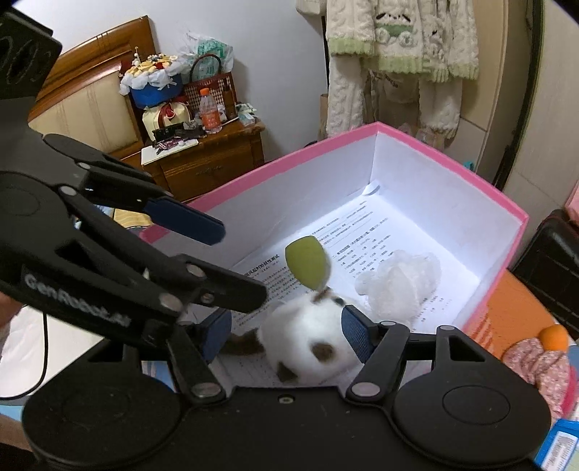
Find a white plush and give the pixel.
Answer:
[308, 344]

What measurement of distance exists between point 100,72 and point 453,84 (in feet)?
4.44

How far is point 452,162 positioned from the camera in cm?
22.1

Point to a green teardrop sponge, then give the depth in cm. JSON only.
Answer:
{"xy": [308, 266], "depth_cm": 25.8}

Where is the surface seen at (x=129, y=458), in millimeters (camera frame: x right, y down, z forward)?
(-28, 37, 31)

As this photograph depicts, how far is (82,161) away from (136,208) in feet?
0.15

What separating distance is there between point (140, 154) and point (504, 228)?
110.0 centimetres

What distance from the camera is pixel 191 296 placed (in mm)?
93

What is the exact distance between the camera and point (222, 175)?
3.179 ft

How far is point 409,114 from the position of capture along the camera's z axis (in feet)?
3.33

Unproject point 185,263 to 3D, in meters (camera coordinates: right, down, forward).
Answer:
(-0.038, 0.004, 0.097)

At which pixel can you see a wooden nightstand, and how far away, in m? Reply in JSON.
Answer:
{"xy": [214, 159], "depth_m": 0.909}

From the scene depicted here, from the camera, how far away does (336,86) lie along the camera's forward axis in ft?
2.28

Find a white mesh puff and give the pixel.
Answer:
(402,283)

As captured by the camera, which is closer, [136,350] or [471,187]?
[136,350]

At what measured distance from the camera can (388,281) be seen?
8.04 inches

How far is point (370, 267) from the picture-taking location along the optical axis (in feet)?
0.92

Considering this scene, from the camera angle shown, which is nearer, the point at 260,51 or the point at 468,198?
the point at 468,198

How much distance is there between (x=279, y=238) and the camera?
0.30 metres

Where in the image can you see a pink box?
(452, 159)

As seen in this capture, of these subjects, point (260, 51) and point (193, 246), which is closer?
point (193, 246)

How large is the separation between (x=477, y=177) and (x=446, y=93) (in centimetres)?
85.6
